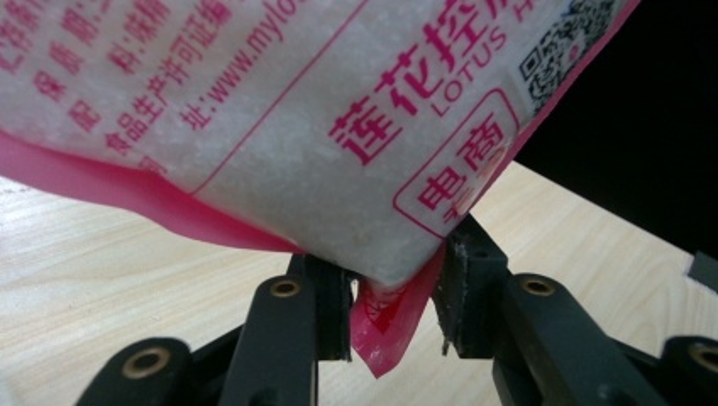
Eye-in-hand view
- dist pixel (x=219, y=283) to pixel (x=95, y=213), in m? Tell me briefly.
- Roughly 0.080 m.
- i need the depth for pixel (x=83, y=344)
Measure in m. Tell me briefly.
- 0.135 m, roughly.
- What is the depth value of pixel (x=441, y=339), in m? Tell me briefly.
- Roughly 0.167 m from the viewpoint.
- pixel (x=647, y=322) vs pixel (x=268, y=322), which is further away
Answer in a sentence.
- Pixel (x=647, y=322) is the more distant one.
- Is pixel (x=95, y=213) less than 0.08 m out from the lens? True or false?
- False
- Give me the direct distance from pixel (x=49, y=373) to pixel (x=268, y=322). Measure in m. Tell me briefly.
- About 0.117 m apart.
